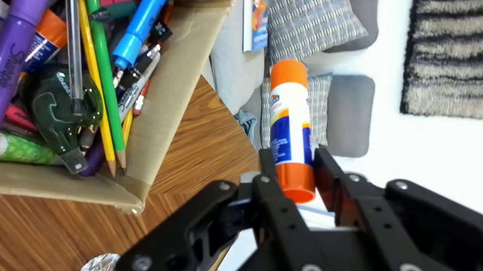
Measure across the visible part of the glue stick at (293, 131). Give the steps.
Actual size ≈ 2.5 cm
Edges: (270, 133), (311, 130)
Size in pixels = sqrt((311 - 270)^2 + (133 - 130)^2) = 41 px
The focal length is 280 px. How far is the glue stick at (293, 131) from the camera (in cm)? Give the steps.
Distance from the camera = focal length * actual size / size in pixels = 280 * 2.5 / 41 = 17.1 cm
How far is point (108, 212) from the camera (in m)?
0.329
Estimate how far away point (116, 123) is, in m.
0.232
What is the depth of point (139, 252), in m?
0.084
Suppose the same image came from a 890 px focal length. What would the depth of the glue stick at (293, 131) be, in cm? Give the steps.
Distance from the camera = focal length * actual size / size in pixels = 890 * 2.5 / 41 = 54.3 cm
